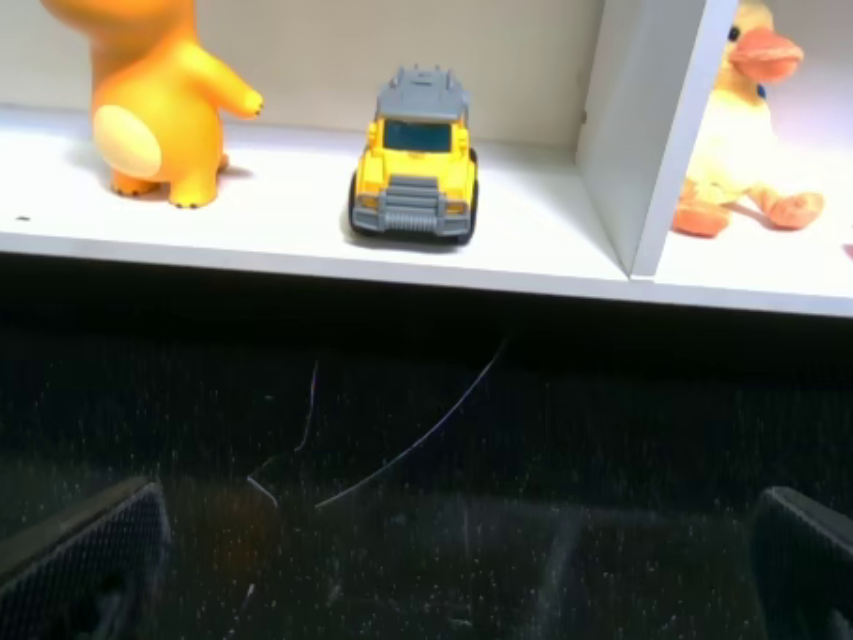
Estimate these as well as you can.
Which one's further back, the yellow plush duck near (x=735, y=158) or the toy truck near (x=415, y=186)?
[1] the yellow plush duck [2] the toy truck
1
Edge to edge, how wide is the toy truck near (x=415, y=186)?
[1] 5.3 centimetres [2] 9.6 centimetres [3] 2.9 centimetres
1
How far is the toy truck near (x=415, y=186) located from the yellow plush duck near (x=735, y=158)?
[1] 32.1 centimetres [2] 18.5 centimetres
2
